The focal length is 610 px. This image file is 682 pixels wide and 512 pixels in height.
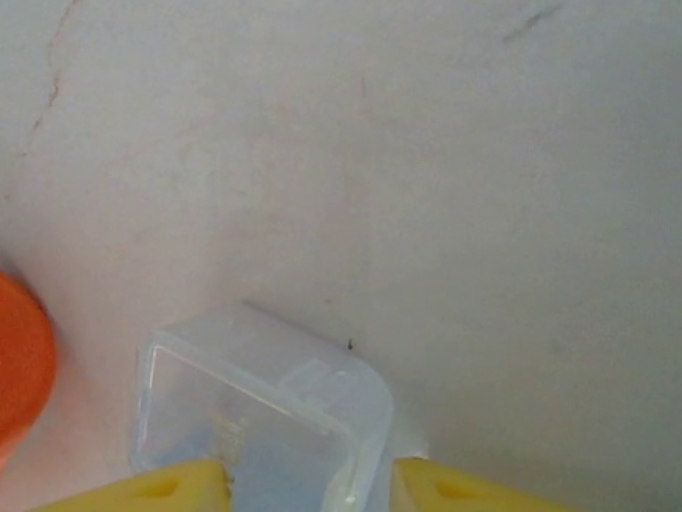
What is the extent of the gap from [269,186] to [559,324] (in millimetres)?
50

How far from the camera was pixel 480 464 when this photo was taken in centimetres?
9.4

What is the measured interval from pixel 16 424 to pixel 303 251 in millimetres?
71

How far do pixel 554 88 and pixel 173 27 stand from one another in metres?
0.064

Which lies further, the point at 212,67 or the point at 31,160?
the point at 31,160

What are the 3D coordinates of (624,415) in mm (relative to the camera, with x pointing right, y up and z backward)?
(38, -21, -83)

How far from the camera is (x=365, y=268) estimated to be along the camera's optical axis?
97 mm

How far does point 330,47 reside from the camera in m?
0.092

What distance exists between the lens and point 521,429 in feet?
0.295

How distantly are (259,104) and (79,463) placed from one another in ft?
0.329

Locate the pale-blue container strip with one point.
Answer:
[266, 430]

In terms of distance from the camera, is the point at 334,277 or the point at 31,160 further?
the point at 31,160

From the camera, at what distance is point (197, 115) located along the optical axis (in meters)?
0.106

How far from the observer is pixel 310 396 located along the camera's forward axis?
0.086 m

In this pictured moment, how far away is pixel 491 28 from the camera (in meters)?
0.081

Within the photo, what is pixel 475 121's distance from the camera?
0.085 metres

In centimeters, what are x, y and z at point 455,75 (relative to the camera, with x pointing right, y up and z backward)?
(1.6, 2.5, -8.5)

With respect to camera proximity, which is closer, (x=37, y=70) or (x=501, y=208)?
(x=501, y=208)
